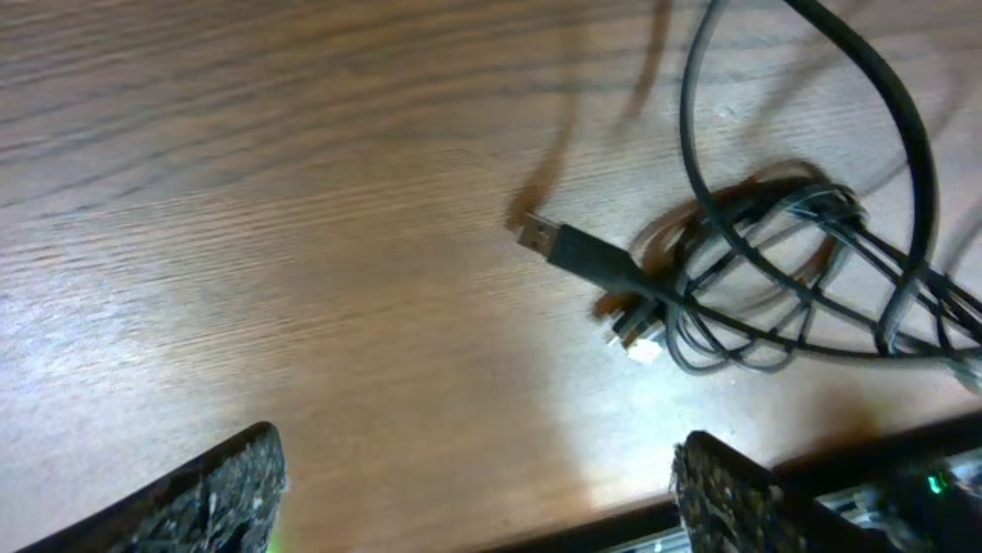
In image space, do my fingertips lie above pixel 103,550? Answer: yes
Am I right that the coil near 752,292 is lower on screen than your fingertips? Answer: no
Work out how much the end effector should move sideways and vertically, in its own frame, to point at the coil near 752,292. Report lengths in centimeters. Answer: 12.2 centimeters right, 3.6 centimeters down
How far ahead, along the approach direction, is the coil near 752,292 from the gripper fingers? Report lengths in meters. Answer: ~0.134 meters
